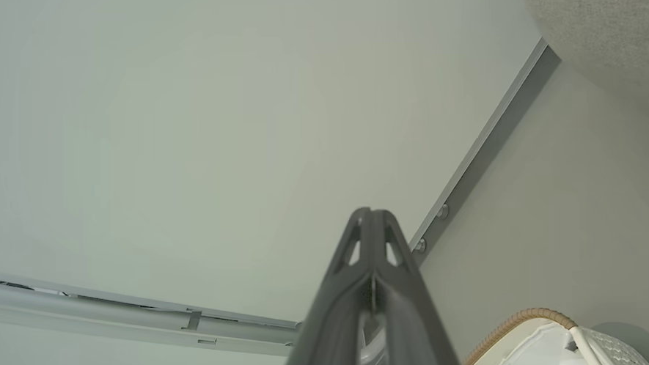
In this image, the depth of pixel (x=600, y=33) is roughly 233 millimeters.
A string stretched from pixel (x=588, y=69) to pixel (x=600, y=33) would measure 76 millimeters.
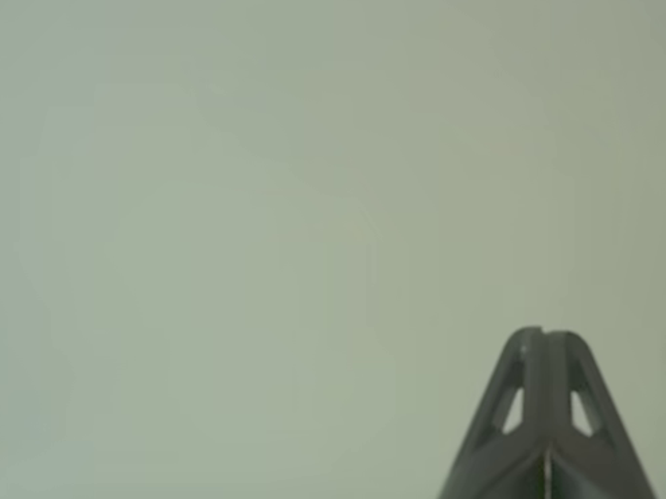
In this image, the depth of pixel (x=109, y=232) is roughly 715 millimeters.
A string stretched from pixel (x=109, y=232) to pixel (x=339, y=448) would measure 346 millimeters.
